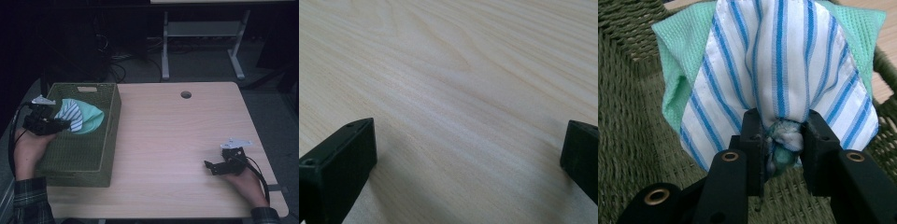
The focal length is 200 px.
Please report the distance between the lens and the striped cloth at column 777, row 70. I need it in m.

roughly 0.084 m

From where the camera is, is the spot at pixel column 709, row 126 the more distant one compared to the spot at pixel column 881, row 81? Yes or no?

no

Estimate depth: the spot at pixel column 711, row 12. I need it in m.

roughly 0.113 m

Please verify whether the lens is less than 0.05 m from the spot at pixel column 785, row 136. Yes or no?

no

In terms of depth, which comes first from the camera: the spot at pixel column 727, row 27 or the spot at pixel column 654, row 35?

the spot at pixel column 727, row 27

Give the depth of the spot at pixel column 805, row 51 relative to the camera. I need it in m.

roughly 0.086 m

